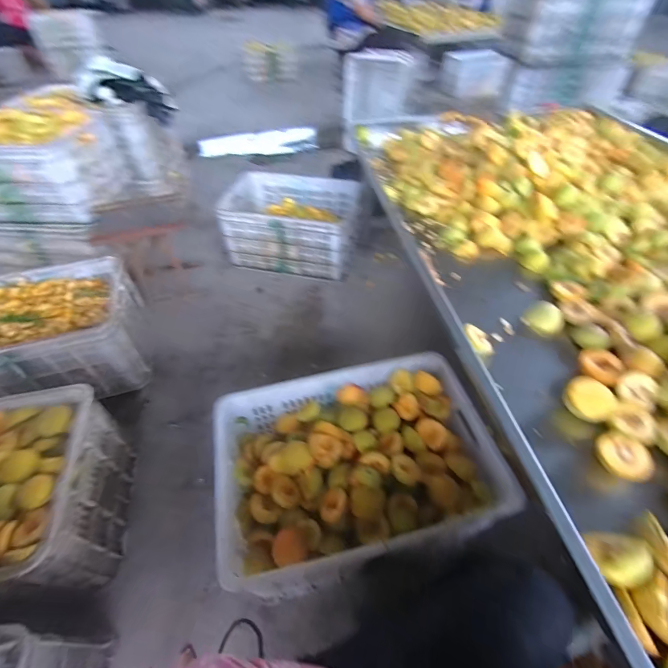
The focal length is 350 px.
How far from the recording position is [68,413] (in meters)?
0.734

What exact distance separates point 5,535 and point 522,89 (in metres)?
2.236

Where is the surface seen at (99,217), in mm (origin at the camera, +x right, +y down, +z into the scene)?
(-854, -425, 1265)

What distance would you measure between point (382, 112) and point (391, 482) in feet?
6.697

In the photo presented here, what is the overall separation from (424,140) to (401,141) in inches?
6.35

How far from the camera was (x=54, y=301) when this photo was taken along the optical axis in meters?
1.043

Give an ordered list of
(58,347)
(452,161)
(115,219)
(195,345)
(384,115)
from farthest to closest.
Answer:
(384,115) → (115,219) → (195,345) → (452,161) → (58,347)

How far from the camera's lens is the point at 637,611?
1.211 feet

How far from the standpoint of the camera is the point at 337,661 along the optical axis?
41.7 centimetres

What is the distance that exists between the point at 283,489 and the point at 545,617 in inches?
17.50

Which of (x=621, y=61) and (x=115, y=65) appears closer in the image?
(x=115, y=65)

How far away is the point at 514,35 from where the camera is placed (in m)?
1.508

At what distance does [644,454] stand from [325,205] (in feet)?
4.238

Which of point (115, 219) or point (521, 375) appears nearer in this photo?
point (521, 375)

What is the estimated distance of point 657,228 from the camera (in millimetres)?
810

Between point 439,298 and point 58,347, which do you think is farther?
point 58,347

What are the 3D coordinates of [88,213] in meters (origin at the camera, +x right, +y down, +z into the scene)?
(-0.877, -0.429, 1.238)

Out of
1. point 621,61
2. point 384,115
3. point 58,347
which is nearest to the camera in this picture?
point 58,347

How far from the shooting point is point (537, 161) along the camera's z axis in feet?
2.874

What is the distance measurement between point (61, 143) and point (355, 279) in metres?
1.094

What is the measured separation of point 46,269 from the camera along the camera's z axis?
3.677 feet

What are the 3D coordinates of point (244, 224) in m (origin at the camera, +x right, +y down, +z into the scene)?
(-0.341, -0.415, 1.316)

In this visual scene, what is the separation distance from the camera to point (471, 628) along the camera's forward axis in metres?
0.393
